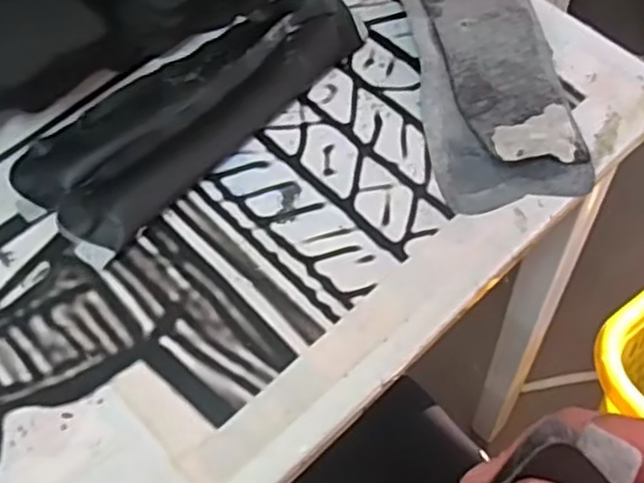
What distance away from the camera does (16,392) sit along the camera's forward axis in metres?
0.40

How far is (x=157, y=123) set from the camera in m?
0.47

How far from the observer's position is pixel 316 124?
473 millimetres

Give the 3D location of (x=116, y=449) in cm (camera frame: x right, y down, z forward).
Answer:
(-9.6, 10.1, 37.2)

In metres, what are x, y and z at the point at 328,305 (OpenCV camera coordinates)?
(0.006, 0.035, 0.399)

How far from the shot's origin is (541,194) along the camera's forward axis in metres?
0.43

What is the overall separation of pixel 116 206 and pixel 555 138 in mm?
263

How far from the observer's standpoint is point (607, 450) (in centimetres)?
19.5

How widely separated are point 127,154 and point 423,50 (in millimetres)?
196

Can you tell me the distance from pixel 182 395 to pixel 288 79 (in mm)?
214

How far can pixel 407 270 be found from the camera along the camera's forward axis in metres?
0.41

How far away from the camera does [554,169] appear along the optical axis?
1.416 feet

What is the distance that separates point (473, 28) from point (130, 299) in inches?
10.83

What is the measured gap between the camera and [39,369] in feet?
1.31

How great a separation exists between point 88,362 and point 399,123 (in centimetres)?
22.9

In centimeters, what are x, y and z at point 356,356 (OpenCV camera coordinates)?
(2.0, 6.0, 38.3)

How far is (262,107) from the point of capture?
47.9 cm
